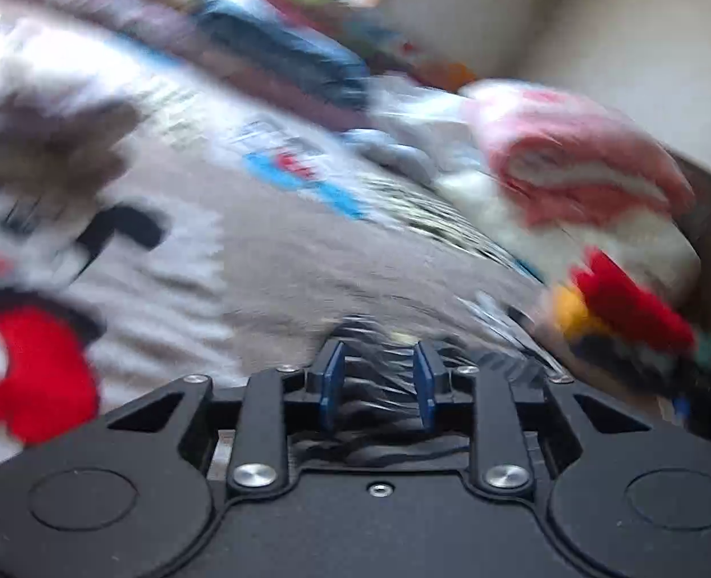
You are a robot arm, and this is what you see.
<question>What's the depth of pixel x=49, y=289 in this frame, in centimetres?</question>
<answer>Its depth is about 18.2 centimetres.</answer>
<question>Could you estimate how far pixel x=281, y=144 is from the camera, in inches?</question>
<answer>The camera is 27.1 inches from pixel x=281, y=144.</answer>
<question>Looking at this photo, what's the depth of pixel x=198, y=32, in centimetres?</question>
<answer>Pixel x=198, y=32 sits about 86.8 centimetres away.</answer>
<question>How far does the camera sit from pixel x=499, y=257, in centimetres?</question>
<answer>I'd say 82.3 centimetres.</answer>
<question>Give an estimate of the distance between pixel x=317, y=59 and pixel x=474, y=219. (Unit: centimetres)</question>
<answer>61.1 centimetres</answer>
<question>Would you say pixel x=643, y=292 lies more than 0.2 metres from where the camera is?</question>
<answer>yes</answer>
